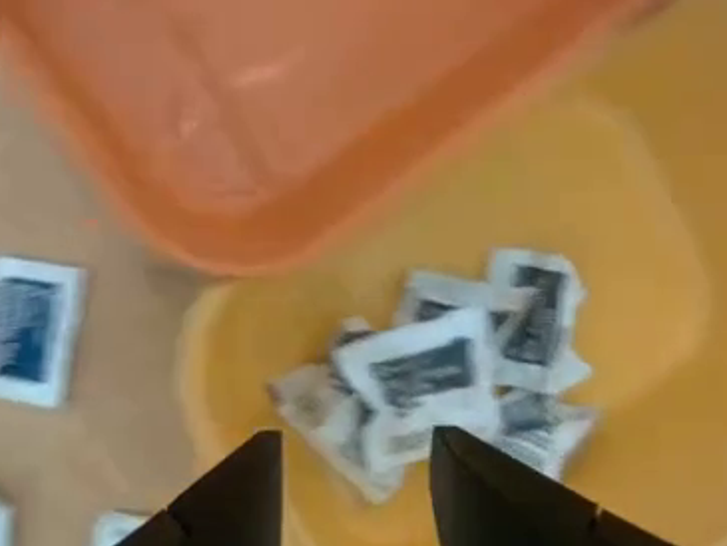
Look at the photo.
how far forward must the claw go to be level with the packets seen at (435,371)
10.5 cm.

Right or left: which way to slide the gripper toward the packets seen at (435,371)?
Right.

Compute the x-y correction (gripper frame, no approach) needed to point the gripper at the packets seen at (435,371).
Right by 3.8 cm and down by 3.0 cm.

